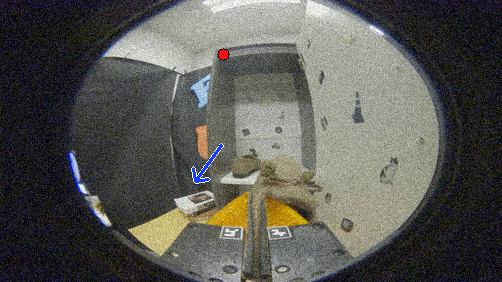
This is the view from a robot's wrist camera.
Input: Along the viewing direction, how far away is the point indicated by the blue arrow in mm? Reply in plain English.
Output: Judging by eye, the point indicated by the blue arrow is 1008 millimetres from the camera.
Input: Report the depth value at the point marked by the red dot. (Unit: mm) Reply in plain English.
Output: The distance from the camera to the point marked by the red dot is 413 millimetres.
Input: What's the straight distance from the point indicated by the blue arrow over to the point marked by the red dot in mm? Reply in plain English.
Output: Taking depth into account, the point indicated by the blue arrow and the point marked by the red dot are 1083 millimetres apart.
